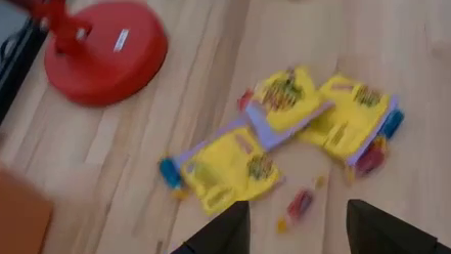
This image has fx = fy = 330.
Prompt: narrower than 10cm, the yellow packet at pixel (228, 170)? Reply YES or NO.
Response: YES.

